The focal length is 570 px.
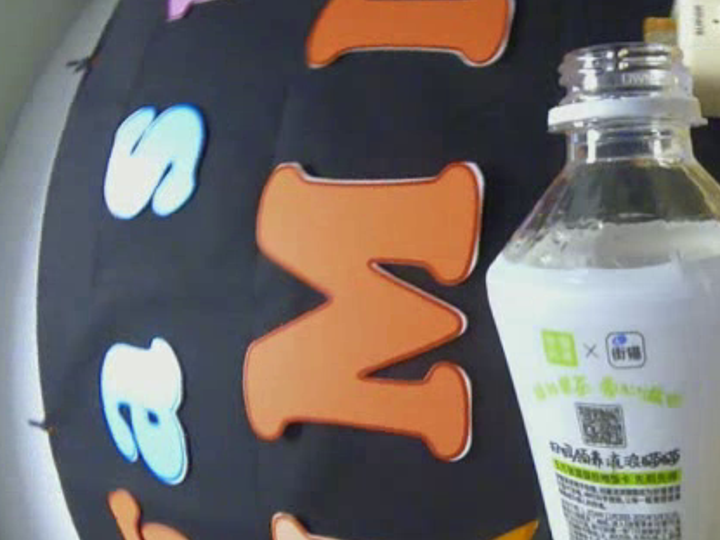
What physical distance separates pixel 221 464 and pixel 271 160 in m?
0.483

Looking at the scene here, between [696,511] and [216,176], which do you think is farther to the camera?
[216,176]

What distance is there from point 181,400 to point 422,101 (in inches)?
23.44

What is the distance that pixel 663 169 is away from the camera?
88 millimetres

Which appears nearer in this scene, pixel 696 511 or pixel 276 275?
pixel 696 511

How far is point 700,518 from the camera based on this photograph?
81 mm

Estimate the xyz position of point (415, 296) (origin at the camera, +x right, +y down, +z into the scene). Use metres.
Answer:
(0.064, 0.033, 0.637)

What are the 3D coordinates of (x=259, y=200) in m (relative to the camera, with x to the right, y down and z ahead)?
(-0.150, -0.107, 0.783)

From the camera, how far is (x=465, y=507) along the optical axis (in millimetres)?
579

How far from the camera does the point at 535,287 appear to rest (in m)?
0.088

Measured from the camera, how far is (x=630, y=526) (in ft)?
0.283

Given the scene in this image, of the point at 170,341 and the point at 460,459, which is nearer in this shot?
the point at 460,459

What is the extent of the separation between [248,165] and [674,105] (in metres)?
0.773

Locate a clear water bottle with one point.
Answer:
(635, 353)

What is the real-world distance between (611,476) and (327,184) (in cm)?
66.6

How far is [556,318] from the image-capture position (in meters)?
0.085

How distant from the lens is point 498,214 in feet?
2.070

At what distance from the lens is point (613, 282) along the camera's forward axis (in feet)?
0.255
